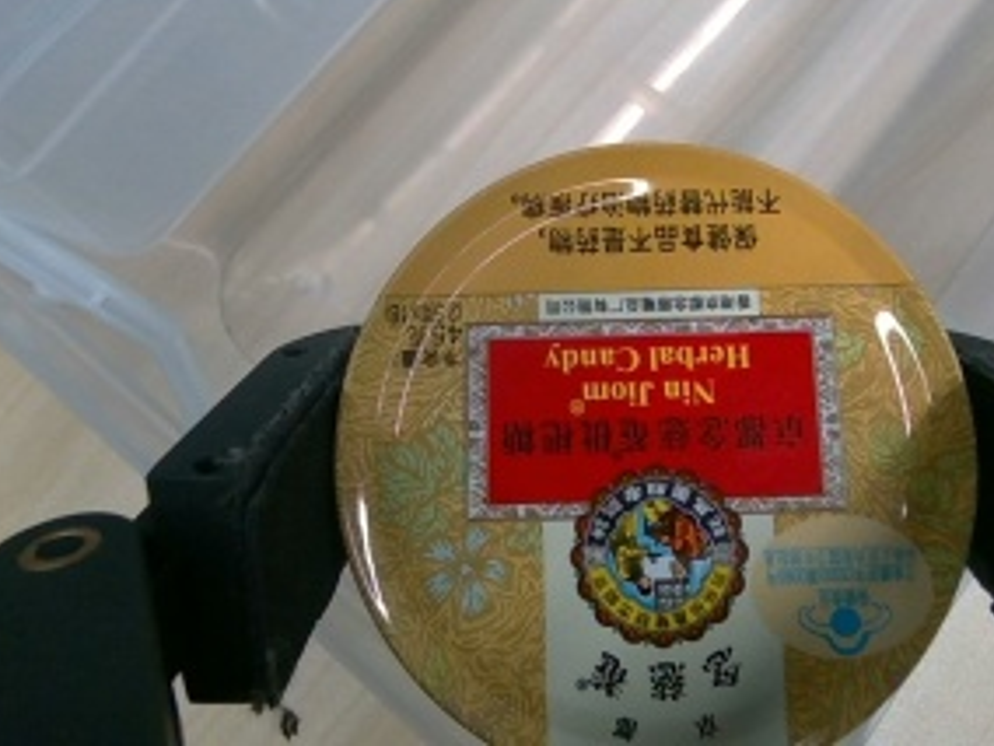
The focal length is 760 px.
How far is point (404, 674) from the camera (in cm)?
20.2
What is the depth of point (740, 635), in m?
0.074
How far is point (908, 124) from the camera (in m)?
0.232
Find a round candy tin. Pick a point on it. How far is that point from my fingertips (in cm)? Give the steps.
Where the fingertips would meet: at (639, 376), depth ≈ 11.4 cm
Round candy tin: at (659, 443), depth ≈ 7.6 cm
Ahead = object depth - fingertip depth = 7.6 - 11.4 = -3.8 cm
Right of the fingertips ≈ -0.1 cm
Down from the fingertips ≈ 0.4 cm
Total distance = sqrt(ahead^2 + right^2 + down^2) = sqrt((-3.8)^2 + (-0.1)^2 + 0.4^2) = 3.8 cm
